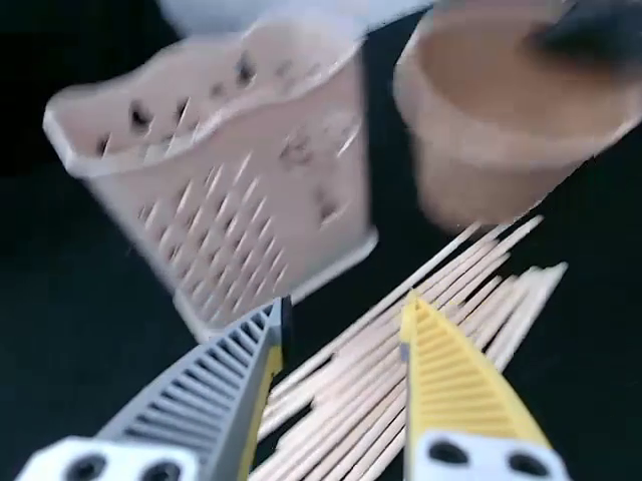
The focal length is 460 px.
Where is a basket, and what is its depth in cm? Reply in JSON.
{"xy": [222, 152], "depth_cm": 20.1}
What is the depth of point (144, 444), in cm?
7.6
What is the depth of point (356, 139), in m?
0.253
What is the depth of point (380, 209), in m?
0.347
